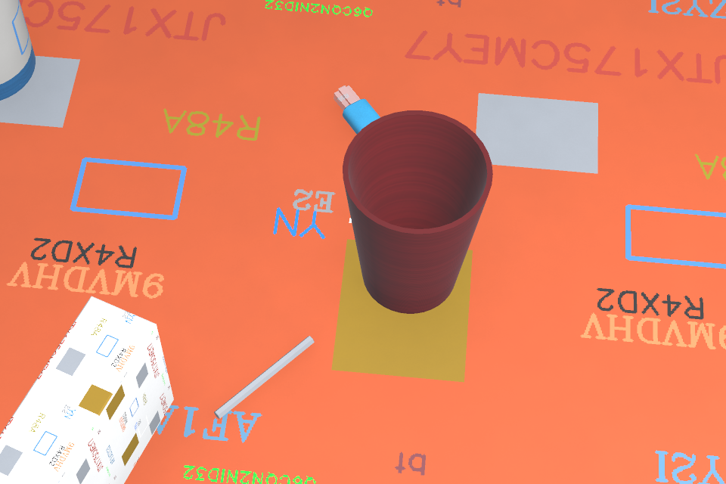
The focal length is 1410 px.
[request] what's the real distance the plug seen at column 355, row 109 to the cup seen at column 414, row 193
[millimeters]
[reply] 95 millimetres.
[request] Which of the two, the spot at column 119, row 158 or the spot at column 358, row 209, is further from the camera?
[reply] The spot at column 119, row 158.
[request] Judging from the image, how far is the spot at column 328, row 160 from the spot at column 287, row 361 in millimeters?
[reply] 144 millimetres.
[request] Please report the distance between the lens and the plug seen at column 355, row 109. [millimeters]
[reply] 886 millimetres.
[request] What's the distance to the cup seen at column 414, row 193 from the camera position in millimeters?
[reply] 818 millimetres.
[request] How far away does the spot at column 328, row 160 sit from the point where this was shot in millimeters?
[reply] 880 millimetres.
